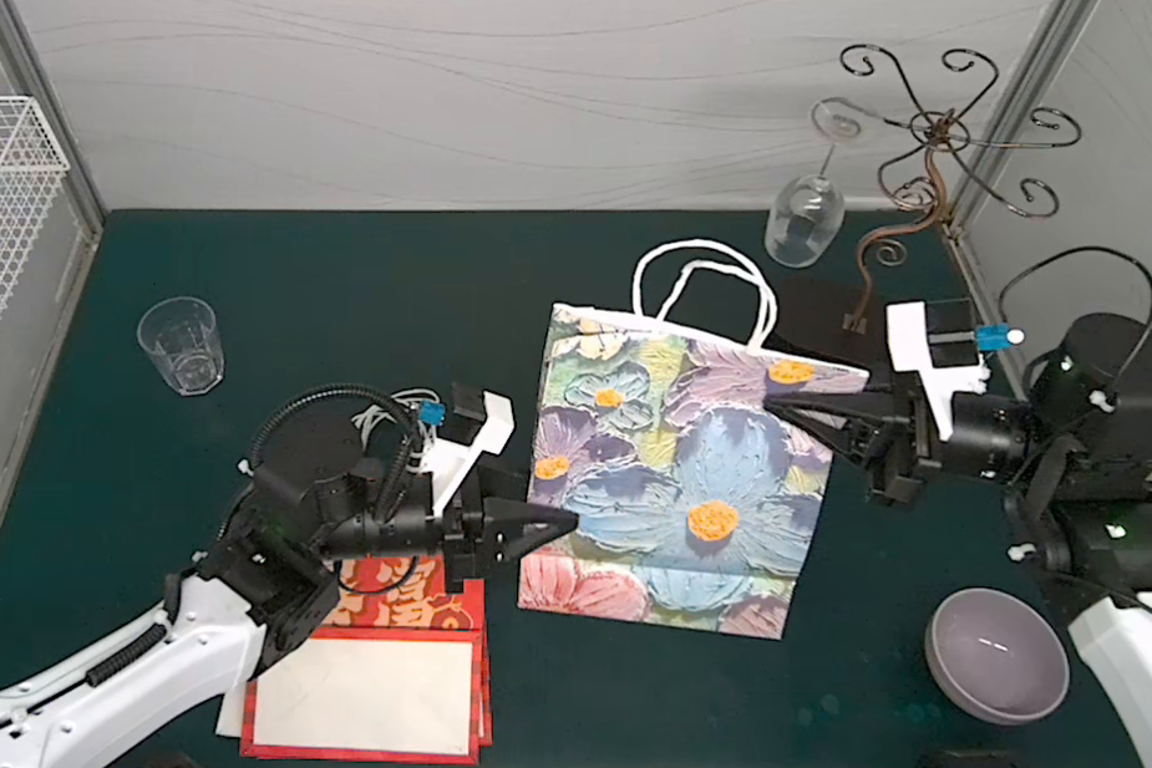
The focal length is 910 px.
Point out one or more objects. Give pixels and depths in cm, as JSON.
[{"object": "pink bowl", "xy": [991, 655], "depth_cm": 84.6}, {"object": "wine glass", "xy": [806, 214], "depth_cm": 95.4}]
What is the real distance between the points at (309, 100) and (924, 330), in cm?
82.2
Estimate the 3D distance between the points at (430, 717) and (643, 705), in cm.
19.5
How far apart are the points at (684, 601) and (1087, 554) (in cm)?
28.6
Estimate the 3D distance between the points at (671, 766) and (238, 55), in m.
0.87
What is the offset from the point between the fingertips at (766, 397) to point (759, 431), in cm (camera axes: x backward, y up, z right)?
-1.6, -2.5, -0.1
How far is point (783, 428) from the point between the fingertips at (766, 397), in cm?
3.1
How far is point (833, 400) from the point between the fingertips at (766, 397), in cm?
4.5
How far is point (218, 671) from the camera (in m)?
0.56
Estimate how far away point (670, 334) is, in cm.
59.9
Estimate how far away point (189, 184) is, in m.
1.23
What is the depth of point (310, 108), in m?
1.15
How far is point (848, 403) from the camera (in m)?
0.58
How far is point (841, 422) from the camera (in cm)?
62.6
